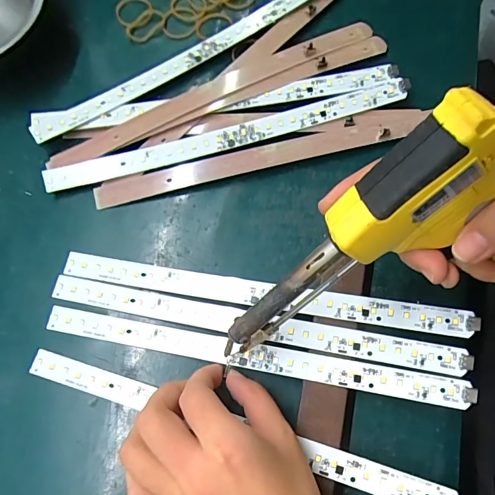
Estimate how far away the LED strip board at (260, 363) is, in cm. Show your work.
Edges: (49, 319), (474, 398)
True size ~ 28.5 cm
Apparent size = sqrt((474 - 49)**2 + (398 - 319)**2) = 432 px
Focal length ~ 400 px
Distance = focal length * true size / apparent size = 400 * 28.5 / 432 = 26.4 cm
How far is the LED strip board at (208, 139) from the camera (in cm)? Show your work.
Edges: (45, 183), (408, 90)
True size ~ 28.9 cm
Apparent size = sqrt((408 - 45)**2 + (183 - 90)**2) = 375 px
Distance = focal length * true size / apparent size = 400 * 28.9 / 375 = 30.8 cm
